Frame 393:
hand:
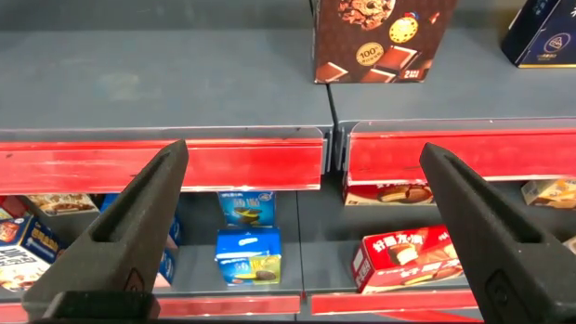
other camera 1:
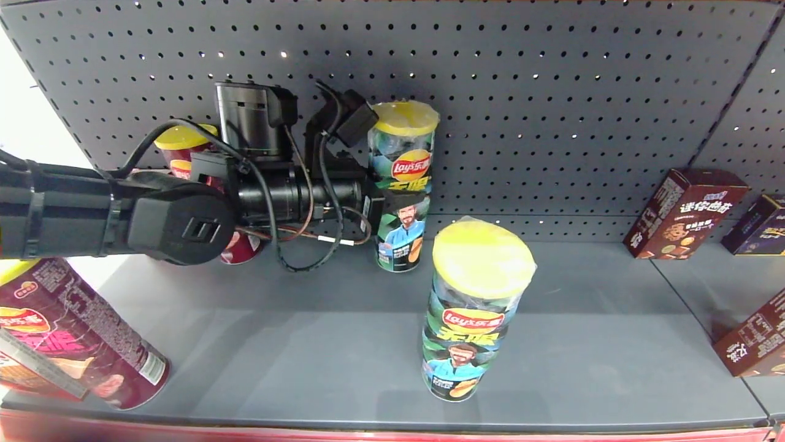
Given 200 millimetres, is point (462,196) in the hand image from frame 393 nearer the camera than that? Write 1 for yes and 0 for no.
1

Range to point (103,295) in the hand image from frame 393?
59 millimetres, roughly.

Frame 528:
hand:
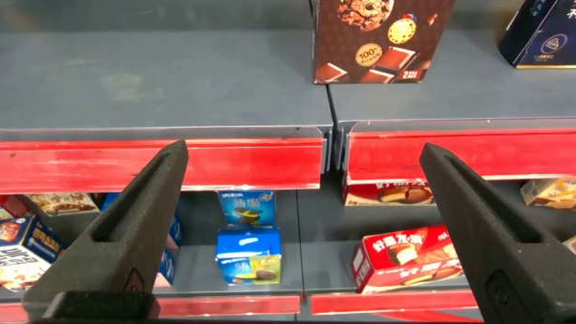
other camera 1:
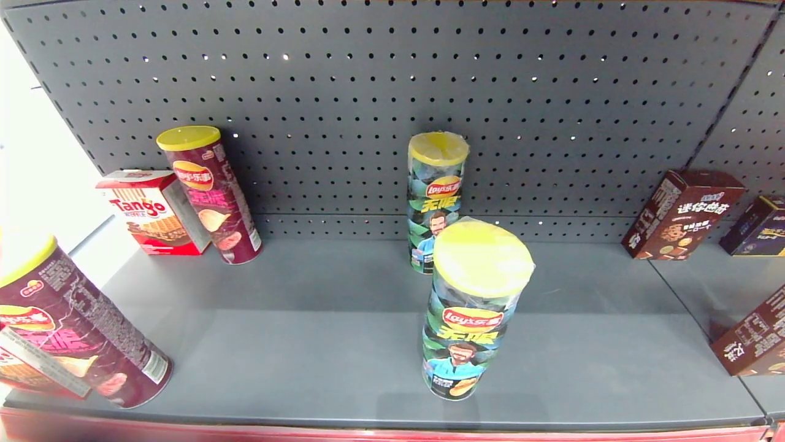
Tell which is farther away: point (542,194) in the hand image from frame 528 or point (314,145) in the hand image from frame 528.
Farther: point (542,194) in the hand image from frame 528

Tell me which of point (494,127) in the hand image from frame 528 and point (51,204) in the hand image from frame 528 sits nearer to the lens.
Pretty sure it's point (494,127) in the hand image from frame 528.

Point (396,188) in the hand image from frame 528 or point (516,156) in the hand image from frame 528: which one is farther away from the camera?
Point (396,188) in the hand image from frame 528 is deeper.

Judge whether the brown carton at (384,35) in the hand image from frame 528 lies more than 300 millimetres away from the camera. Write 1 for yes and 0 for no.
0

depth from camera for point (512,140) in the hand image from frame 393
Estimated at 226 millimetres.

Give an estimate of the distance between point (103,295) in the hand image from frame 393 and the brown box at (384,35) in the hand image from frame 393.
approx 219 millimetres

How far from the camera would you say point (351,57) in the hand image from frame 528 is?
It's 229 millimetres away.

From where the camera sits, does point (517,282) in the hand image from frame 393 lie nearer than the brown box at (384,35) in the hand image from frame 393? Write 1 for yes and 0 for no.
1

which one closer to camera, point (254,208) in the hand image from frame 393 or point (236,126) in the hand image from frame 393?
It looks like point (236,126) in the hand image from frame 393 is nearer.

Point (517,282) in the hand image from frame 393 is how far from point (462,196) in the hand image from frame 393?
About 30 millimetres.

